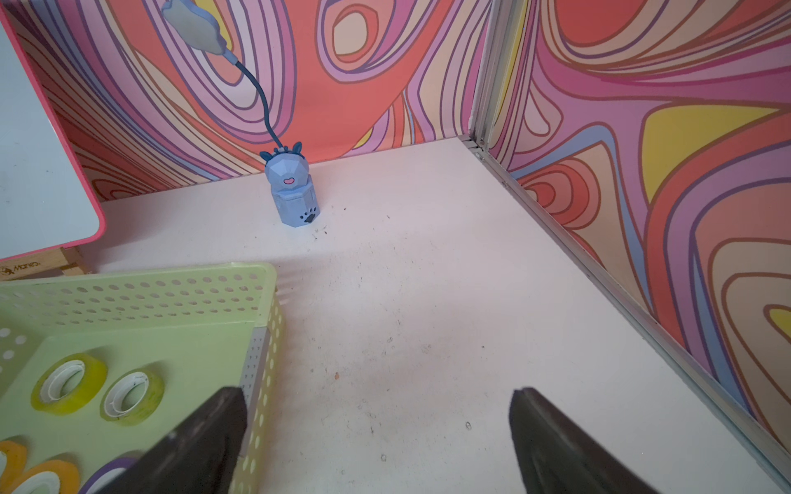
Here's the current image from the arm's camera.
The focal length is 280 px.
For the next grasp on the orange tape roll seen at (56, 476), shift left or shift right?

left

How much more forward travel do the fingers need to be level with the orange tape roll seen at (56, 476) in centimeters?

5.9

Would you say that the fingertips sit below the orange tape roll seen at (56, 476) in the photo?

no

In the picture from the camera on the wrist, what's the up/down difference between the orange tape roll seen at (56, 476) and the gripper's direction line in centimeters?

down 17.0

